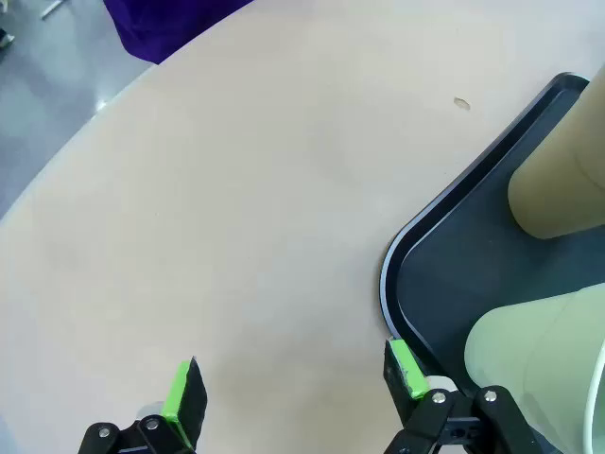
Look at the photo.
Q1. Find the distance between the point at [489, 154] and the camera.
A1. approx. 9.6 inches

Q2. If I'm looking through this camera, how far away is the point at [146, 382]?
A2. approx. 9.2 inches

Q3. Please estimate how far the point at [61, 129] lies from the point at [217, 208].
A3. approx. 51.3 inches

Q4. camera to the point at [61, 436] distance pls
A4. approx. 9.0 inches

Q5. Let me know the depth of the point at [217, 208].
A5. approx. 10.1 inches

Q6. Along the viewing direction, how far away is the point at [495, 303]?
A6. approx. 8.7 inches

